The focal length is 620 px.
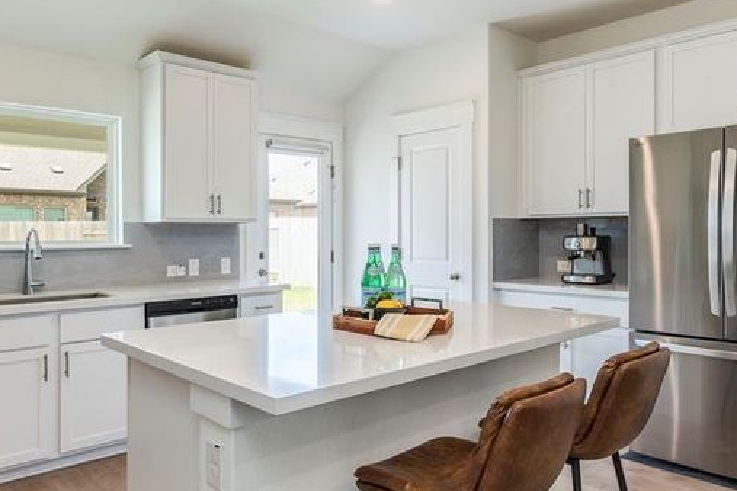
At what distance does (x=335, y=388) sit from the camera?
58.5 inches

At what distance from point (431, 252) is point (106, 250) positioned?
2.35 metres

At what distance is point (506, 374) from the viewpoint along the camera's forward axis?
2536 mm

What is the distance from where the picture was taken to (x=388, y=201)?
507 cm

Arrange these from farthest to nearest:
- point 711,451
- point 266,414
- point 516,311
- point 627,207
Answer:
point 627,207 → point 711,451 → point 516,311 → point 266,414

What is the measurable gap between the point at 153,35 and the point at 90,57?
1.43 ft

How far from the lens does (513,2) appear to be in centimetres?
401

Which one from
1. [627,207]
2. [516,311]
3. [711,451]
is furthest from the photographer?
[627,207]

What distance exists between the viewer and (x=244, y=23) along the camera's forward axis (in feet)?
13.6

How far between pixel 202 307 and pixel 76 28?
1.88 metres

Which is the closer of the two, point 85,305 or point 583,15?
point 85,305

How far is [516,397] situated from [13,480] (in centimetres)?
286

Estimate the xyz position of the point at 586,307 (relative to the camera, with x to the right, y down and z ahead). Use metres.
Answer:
(1.35, 0.39, 4.01)

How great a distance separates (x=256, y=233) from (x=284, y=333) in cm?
280

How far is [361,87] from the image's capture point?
17.4 feet

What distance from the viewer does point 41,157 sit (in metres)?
3.79

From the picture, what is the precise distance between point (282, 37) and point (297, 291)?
6.86 feet

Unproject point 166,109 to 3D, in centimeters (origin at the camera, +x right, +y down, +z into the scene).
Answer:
(-133, -89, 393)

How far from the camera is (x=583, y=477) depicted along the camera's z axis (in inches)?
132

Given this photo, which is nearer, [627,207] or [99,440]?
[99,440]

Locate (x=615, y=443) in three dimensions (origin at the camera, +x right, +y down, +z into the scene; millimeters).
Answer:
(783, 634, 2061)

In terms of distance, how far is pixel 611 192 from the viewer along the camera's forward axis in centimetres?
416
